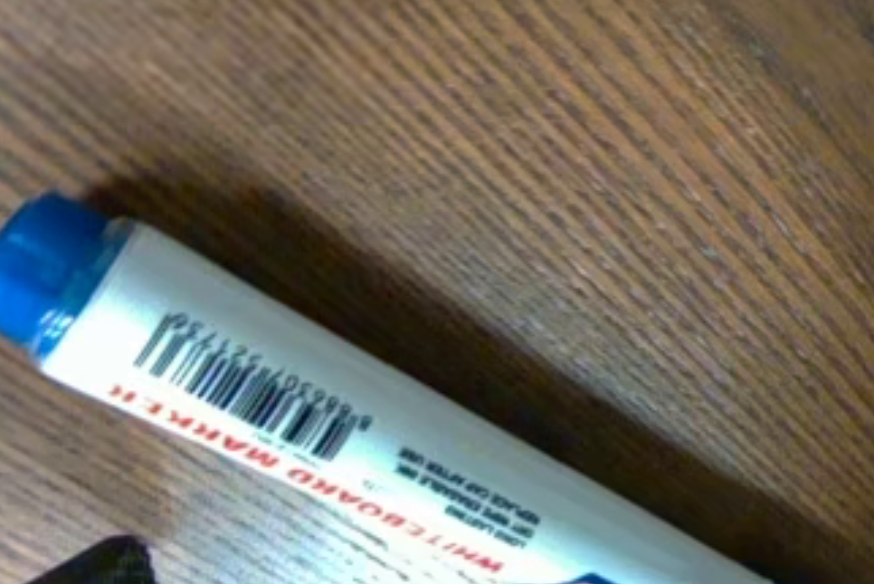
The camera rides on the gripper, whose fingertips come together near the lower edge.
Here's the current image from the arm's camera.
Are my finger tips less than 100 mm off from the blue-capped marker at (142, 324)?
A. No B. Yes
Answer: B
